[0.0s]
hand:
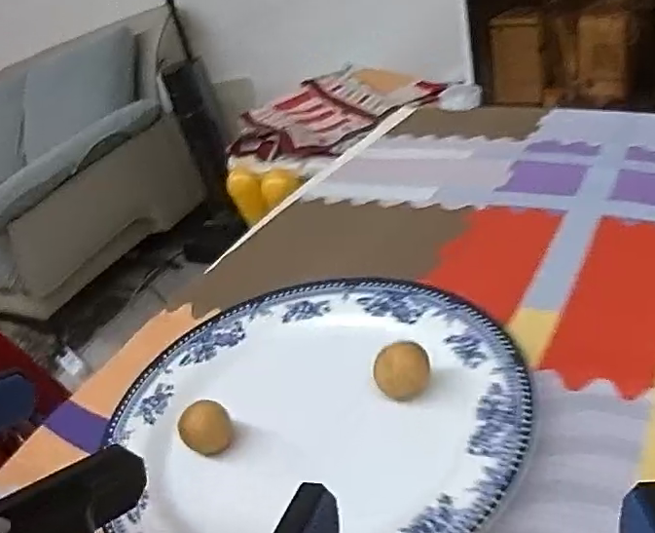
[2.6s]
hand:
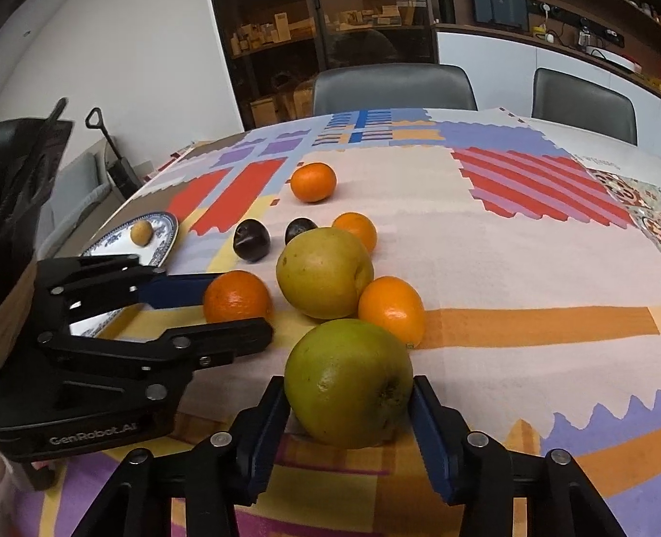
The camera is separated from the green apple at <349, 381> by 0.3 ft.
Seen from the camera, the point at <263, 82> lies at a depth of 3.9 ft.
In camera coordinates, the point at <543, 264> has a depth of 0.5 ft.
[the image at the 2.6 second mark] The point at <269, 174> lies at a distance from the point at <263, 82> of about 3.8 ft.
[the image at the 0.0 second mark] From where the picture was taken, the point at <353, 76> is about 5.4 ft away.
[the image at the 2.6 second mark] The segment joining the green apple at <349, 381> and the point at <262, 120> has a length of 4.6 ft.
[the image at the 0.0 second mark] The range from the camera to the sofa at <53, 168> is 5.5 ft.
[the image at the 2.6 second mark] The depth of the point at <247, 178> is 1.2 ft.
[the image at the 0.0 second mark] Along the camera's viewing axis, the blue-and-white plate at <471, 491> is 0.7 ft out.
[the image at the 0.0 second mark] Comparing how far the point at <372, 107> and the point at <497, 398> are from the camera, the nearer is the point at <497, 398>.
